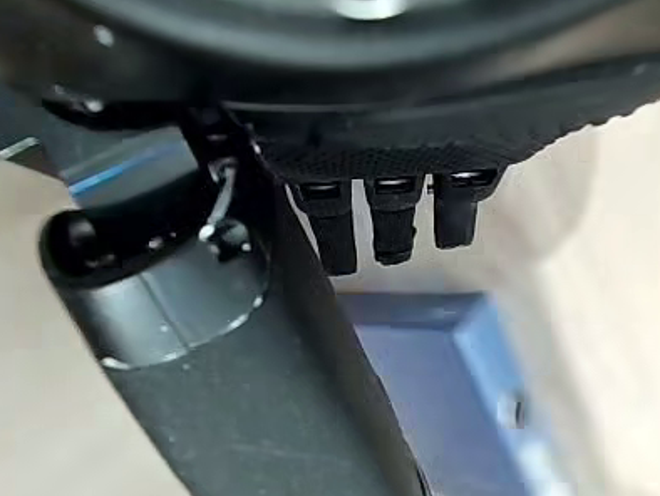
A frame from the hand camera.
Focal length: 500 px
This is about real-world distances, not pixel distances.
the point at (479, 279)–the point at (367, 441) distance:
0.190 m
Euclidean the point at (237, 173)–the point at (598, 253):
0.191 m
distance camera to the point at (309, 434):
0.068 m
